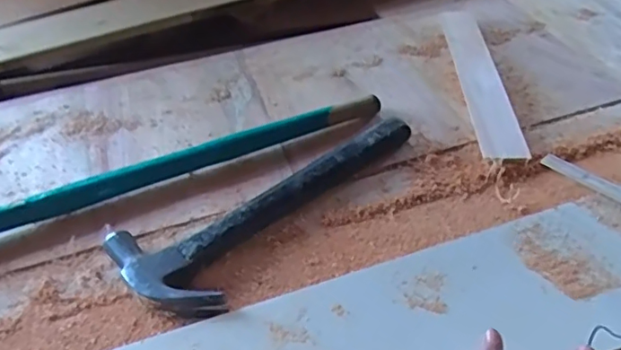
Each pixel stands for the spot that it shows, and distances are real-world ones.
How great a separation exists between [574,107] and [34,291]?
0.611m

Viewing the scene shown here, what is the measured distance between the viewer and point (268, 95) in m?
0.704

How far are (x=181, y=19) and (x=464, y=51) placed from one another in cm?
50.7

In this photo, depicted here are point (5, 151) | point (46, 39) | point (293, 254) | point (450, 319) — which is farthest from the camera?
point (46, 39)

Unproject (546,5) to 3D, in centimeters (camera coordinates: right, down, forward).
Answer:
(35.3, -25.3, 82.5)

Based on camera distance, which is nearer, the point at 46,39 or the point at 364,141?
the point at 364,141

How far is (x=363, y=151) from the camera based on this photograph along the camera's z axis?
57.8cm

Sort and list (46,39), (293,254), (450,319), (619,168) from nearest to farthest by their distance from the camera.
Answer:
(450,319) → (293,254) → (619,168) → (46,39)

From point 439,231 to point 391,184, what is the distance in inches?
3.04

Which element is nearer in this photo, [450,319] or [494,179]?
[450,319]

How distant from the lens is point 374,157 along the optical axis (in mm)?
598

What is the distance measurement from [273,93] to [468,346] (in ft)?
1.331

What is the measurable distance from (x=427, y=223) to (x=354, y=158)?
10.1 cm

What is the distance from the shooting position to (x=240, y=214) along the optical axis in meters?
0.523

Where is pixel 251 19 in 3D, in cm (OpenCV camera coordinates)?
(-10.4, -27.5, 97.6)

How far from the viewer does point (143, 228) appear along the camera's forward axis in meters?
0.546

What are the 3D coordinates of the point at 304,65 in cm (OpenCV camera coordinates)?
(-0.8, -14.8, 74.2)

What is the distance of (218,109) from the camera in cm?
68.5

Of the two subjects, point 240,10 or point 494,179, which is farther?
point 240,10

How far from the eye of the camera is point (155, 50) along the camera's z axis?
1.026m

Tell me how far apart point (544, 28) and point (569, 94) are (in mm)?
156

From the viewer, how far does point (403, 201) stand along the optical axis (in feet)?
1.815

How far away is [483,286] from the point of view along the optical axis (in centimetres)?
45.7
